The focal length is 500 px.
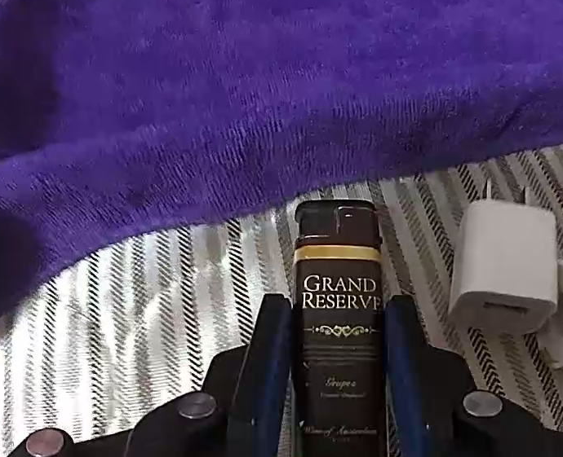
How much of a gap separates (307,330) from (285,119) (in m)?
0.055

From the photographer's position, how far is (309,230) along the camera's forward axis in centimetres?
13.0

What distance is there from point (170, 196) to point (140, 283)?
1.13 inches

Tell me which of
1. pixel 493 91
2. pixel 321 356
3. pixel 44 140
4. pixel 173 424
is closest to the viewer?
pixel 173 424

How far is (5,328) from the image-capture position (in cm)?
14.4

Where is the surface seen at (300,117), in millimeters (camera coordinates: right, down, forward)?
(5, -29, 131)

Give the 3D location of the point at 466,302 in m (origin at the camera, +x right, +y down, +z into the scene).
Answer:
(0.047, 0.020, 0.121)

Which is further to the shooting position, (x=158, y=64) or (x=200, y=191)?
(x=158, y=64)

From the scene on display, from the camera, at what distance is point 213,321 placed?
0.466ft

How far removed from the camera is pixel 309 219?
0.132 m

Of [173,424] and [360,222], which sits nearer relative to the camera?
[173,424]

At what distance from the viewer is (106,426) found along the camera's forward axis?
0.127 meters

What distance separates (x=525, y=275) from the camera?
11.5 centimetres

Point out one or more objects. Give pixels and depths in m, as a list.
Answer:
- black Grand Reserve lighter (342, 343): 0.113 m
- purple towel (328, 41): 0.192 m
- white charger cube (503, 270): 0.117 m

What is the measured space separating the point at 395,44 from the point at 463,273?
0.363 ft

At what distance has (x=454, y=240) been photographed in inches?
5.85

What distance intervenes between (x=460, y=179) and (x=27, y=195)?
5.35 inches

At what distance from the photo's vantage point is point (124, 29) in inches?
8.08
